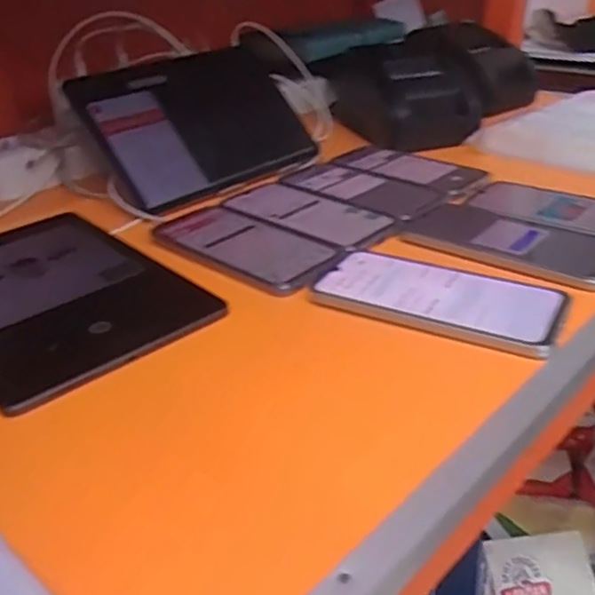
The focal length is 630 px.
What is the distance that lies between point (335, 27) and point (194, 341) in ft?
3.214

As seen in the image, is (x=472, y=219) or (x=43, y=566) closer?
(x=43, y=566)

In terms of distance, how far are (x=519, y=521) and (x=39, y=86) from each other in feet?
2.920

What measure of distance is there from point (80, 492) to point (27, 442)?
4.1 centimetres

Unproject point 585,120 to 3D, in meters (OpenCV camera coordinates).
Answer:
(0.337, -0.207, 0.742)

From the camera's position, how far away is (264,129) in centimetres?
72.6

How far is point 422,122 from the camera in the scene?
0.760m

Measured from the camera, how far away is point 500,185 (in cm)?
62.5

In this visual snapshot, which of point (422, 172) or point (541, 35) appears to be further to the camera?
point (541, 35)

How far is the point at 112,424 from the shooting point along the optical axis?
0.382 m

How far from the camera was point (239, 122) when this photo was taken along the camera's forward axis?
71.5 cm

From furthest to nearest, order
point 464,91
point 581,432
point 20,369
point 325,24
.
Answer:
point 325,24 > point 581,432 > point 464,91 > point 20,369

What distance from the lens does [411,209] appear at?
589mm

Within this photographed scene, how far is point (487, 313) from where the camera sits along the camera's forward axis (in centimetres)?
42.5

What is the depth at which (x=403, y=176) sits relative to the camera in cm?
66.2

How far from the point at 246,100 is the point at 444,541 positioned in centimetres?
57.1

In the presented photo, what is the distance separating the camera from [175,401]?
40.1cm

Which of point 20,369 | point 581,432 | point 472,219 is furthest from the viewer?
point 581,432

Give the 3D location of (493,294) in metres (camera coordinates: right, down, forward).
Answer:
(0.136, -0.002, 0.442)

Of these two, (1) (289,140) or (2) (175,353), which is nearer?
(2) (175,353)

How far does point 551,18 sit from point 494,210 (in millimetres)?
965

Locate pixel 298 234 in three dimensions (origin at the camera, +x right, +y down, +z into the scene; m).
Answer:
(0.001, -0.055, 0.546)

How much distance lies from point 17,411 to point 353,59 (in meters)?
0.645
